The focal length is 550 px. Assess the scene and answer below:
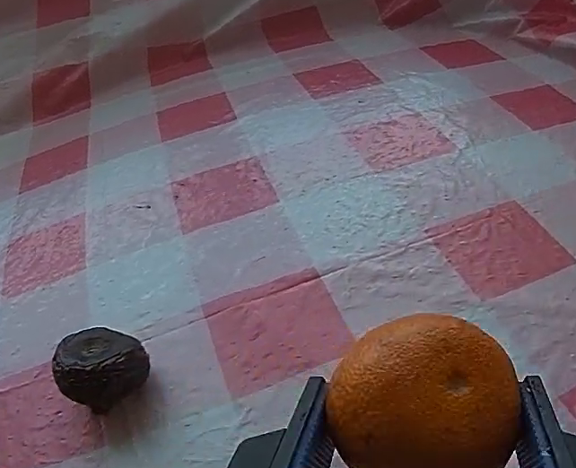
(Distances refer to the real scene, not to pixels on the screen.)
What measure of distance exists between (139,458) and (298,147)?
0.215 meters

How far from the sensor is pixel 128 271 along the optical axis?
28.1 cm

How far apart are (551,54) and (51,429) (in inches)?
17.77

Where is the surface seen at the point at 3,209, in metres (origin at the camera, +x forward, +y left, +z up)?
(0.356, 0.205, 0.019)

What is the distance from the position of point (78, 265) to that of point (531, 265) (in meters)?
0.236

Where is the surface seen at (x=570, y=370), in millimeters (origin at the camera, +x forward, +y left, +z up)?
(193, -109, -55)

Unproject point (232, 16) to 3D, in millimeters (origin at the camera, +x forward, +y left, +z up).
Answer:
(498, 60, 204)

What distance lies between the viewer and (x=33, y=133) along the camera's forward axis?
1.447 feet

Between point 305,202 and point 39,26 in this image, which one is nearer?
point 305,202

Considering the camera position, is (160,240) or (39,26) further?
(39,26)

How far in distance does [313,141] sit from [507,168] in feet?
0.401

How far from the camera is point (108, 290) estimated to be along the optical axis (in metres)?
0.272

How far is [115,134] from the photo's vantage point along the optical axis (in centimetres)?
40.4

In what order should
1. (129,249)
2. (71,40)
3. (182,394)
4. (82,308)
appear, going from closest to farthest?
(182,394) → (82,308) → (129,249) → (71,40)

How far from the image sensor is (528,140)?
0.322m

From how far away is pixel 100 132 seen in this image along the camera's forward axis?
16.35 inches

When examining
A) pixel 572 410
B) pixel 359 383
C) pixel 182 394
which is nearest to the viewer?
pixel 359 383

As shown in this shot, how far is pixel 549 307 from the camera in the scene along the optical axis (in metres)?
0.219

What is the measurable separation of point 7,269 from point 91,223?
60 mm

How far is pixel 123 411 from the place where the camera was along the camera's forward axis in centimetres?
21.6

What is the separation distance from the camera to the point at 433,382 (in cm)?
9.7

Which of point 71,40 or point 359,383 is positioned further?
point 71,40
